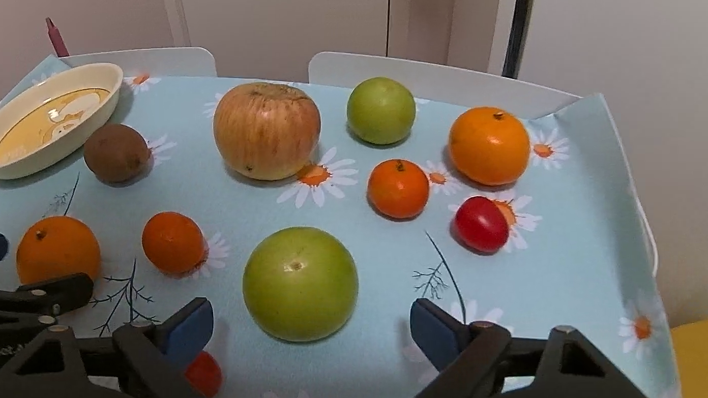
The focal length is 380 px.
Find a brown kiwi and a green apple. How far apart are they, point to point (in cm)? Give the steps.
Brown kiwi: at (115, 152), depth ~ 25.4 cm
Green apple: at (299, 281), depth ~ 15.2 cm
Difference across the image ~ 15.8 cm
Depth difference = 25.4 - 15.2 = 10.2 cm
Total distance = sqrt(difference across the image**2 + depth difference**2) = sqrt(15.8**2 + 10.2**2) = 18.8 cm
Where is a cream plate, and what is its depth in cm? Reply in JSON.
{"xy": [50, 120], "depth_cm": 35.3}
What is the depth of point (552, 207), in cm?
23.3
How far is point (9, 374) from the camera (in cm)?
5.6
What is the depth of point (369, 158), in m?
0.28
